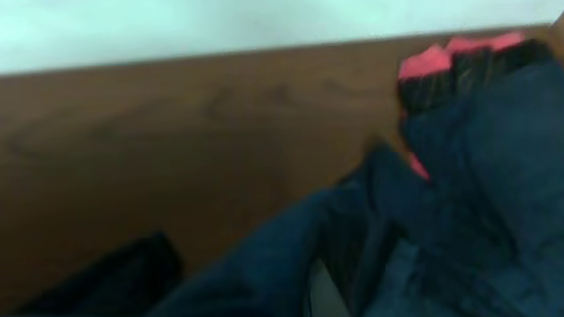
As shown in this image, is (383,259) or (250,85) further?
(250,85)

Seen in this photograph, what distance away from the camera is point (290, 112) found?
0.57 meters

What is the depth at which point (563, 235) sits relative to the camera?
45.4cm

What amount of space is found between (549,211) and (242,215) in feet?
1.11

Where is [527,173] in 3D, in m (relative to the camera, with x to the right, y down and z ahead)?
(0.278, 0.017, 0.486)

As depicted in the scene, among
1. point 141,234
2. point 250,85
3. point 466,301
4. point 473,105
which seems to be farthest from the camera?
point 250,85

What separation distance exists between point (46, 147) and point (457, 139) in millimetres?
495

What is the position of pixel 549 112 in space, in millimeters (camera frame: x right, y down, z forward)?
(330, -57, 521)

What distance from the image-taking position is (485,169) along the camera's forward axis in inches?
19.28

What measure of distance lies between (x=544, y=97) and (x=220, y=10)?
42.0 cm

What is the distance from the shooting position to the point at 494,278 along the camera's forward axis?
43.7 centimetres

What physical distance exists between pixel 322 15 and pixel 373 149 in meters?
0.20

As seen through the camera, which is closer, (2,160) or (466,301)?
(466,301)

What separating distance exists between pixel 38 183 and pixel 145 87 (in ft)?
0.56

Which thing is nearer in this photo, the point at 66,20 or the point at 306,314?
the point at 306,314

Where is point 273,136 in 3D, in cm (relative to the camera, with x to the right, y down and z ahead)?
(-1.0, -2.9, 55.4)

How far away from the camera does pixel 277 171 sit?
53.2 centimetres

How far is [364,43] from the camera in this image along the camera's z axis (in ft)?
2.06

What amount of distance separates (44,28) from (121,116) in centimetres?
13.4

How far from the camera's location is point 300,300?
7.7 centimetres

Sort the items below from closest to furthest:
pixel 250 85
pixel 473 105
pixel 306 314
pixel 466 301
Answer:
pixel 306 314 < pixel 466 301 < pixel 473 105 < pixel 250 85

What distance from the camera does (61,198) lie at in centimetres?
50.6

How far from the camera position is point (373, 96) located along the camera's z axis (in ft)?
1.93
